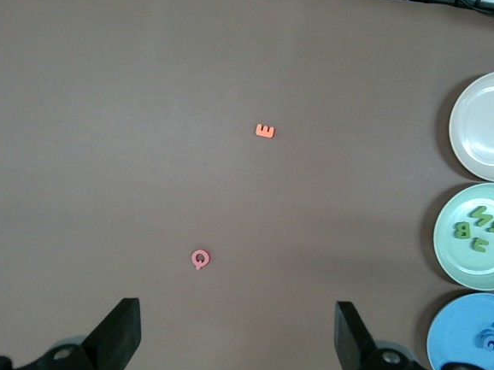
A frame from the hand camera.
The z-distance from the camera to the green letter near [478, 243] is 61 centimeters.
